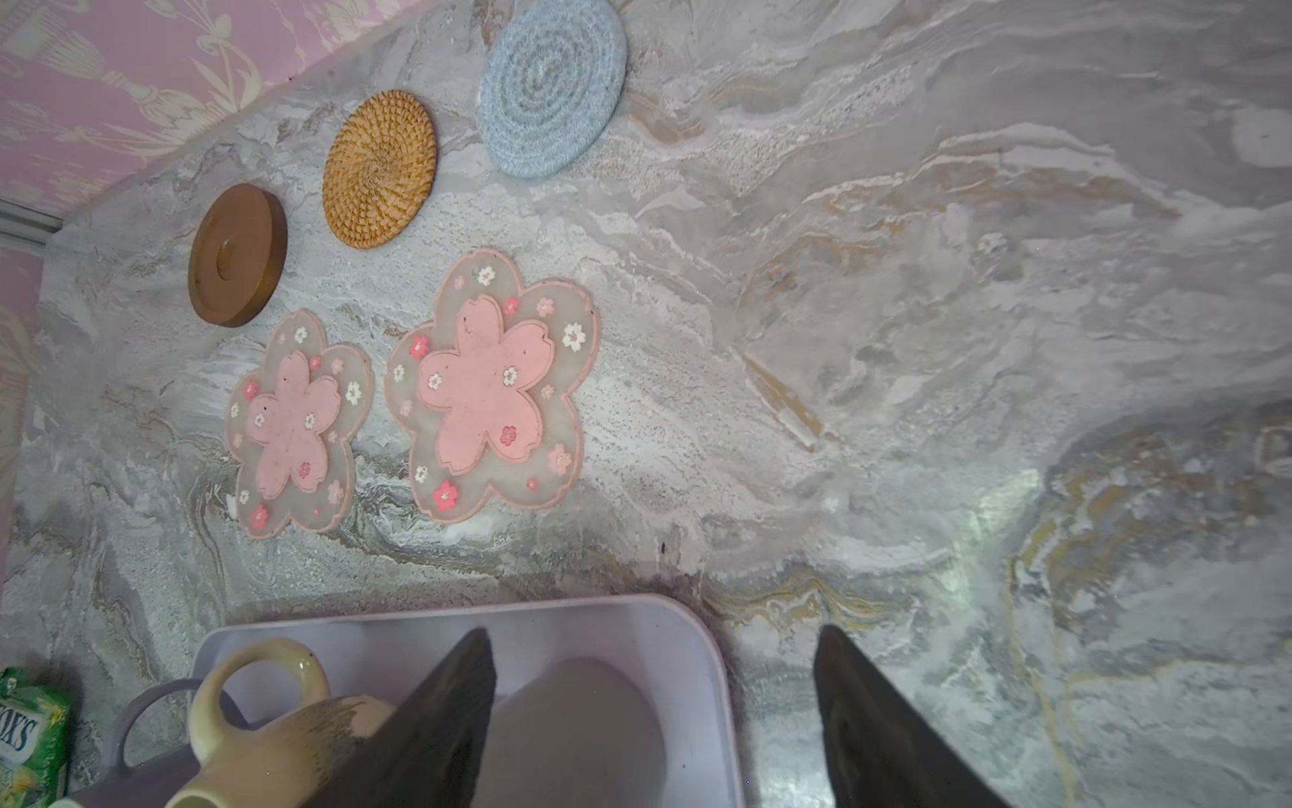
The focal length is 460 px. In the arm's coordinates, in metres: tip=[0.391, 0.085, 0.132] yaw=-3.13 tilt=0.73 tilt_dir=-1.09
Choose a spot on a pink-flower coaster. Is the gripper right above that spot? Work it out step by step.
Pink-flower coaster: at (486, 372)
Going straight down, the gripper lands at: (745, 557)
Offset right in the image: about -0.147 m
Offset up in the image: about 0.092 m
Image right, in the arm's axes = (cos(yaw), sin(yaw)) = (cos(-3.13), sin(-3.13)) = (-1.000, -0.012)
Image up, in the arm's axes = (-sin(yaw), cos(yaw)) = (0.012, -1.000)
Move = offset right * image right + offset up * image up = -0.147 * (-1.000, -0.012) + 0.092 * (0.012, -1.000) = (0.148, -0.090) m
New position = tip + move = (0.391, 0.085) + (0.148, -0.090) = (0.539, -0.005) m
Length of the move = sqrt(0.148^2 + (-0.090)^2) = 0.173 m
Lined up (within 0.02 m)? 0.173 >= 0.02, so no
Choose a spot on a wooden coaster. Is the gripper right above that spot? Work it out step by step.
Wooden coaster: at (379, 172)
Going straight down, the gripper lands at: (745, 557)
Offset right in the image: about -0.244 m
Offset up in the image: about 0.233 m
Image right, in the arm's axes = (cos(yaw), sin(yaw)) = (cos(-3.13), sin(-3.13)) = (-1.000, -0.012)
Image up, in the arm's axes = (-sin(yaw), cos(yaw)) = (0.012, -1.000)
Move = offset right * image right + offset up * image up = -0.244 * (-1.000, -0.012) + 0.233 * (0.012, -1.000) = (0.247, -0.230) m
New position = tip + move = (0.391, 0.085) + (0.247, -0.230) = (0.638, -0.145) m
Length of the move = sqrt(0.247^2 + (-0.230)^2) = 0.338 m
Lined up (within 0.02 m)? 0.338 >= 0.02, so no
